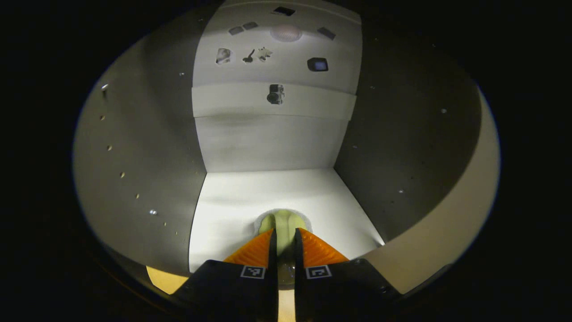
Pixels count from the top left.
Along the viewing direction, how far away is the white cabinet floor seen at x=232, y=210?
Roughly 9.9 inches
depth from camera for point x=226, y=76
Roughly 8.5 inches
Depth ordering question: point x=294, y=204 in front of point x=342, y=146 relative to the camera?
Yes
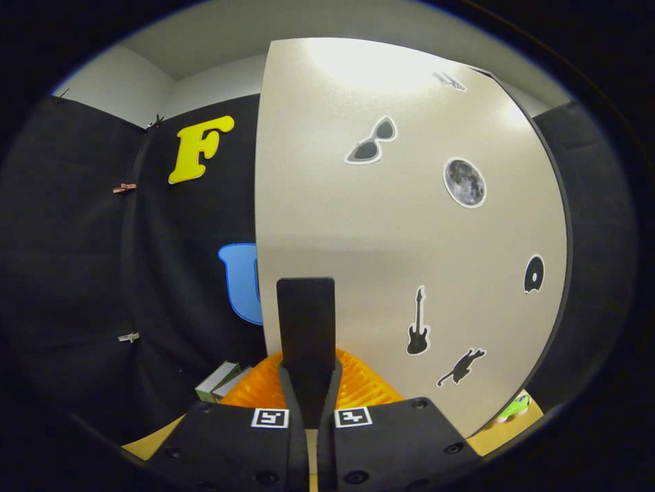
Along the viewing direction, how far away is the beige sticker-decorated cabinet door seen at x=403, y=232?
Roughly 6.4 inches
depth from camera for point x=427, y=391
Roughly 6.3 inches
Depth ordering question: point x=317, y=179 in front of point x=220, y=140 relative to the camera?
Yes
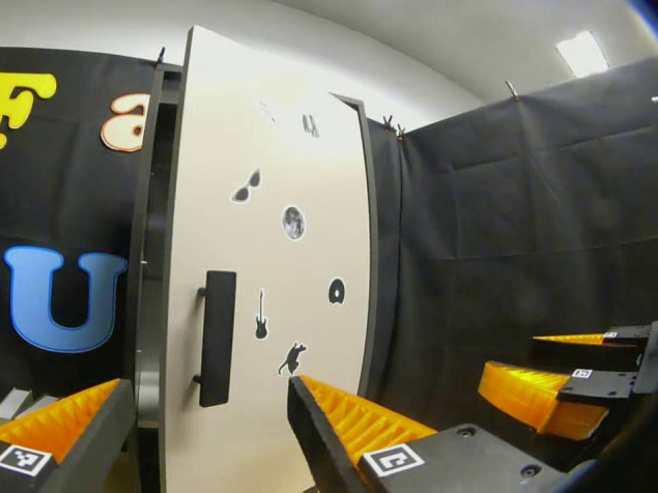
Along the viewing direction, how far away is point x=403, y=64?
Roughly 84.9 inches
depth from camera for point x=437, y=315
Roughly 52.2 inches
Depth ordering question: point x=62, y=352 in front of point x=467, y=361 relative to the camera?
Yes
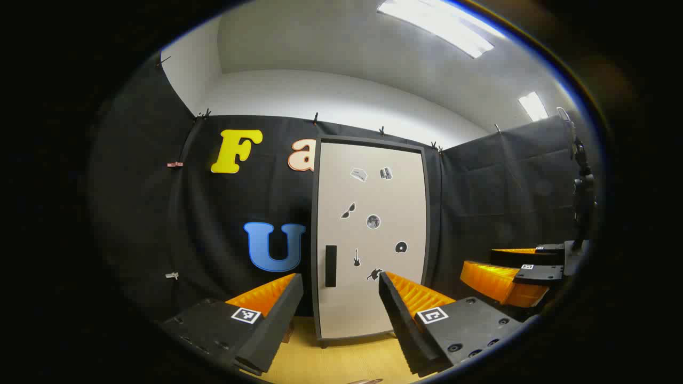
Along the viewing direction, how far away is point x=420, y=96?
Roughly 72.6 inches
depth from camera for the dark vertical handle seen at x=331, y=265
Roughly 18.9 inches
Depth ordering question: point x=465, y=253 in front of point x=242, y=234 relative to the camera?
No
